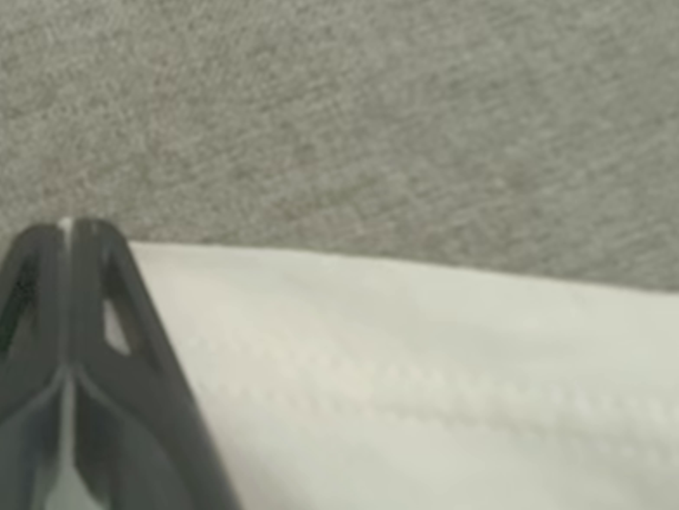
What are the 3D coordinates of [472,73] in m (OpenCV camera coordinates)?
(0.016, -0.023, 0.115)

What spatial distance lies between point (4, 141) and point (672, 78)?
0.276ft

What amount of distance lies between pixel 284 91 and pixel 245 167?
0.011 metres

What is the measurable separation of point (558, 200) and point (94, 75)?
5.7 cm

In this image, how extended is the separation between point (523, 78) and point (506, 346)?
0.033 meters

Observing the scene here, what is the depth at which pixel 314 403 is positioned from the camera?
103mm

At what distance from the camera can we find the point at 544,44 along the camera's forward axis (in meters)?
0.119

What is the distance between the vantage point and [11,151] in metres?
0.093

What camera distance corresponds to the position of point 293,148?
10.5 cm

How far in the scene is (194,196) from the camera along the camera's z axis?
3.92 inches

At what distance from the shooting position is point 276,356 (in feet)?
0.337

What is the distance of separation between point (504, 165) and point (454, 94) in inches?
0.41

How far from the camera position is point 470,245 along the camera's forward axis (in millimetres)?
110

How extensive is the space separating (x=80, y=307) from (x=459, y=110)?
2.14 inches

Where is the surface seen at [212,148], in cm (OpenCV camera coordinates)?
(-1.4, -1.3, 10.2)

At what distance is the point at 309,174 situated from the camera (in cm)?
10.5

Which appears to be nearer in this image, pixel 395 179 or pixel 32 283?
pixel 32 283

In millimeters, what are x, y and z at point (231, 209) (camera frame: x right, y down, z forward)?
(-12, -5, 101)

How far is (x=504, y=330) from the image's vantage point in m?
0.113
